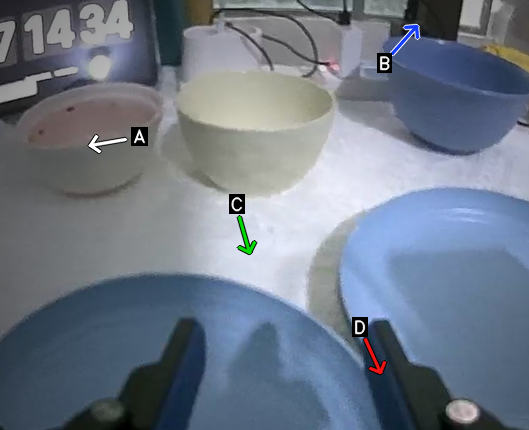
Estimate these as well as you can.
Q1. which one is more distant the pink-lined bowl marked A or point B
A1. point B

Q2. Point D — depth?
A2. approximately 3.9 in

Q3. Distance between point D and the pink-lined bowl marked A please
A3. approximately 9.1 in

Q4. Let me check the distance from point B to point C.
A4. approximately 14.4 in

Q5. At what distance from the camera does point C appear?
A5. approximately 10.5 in

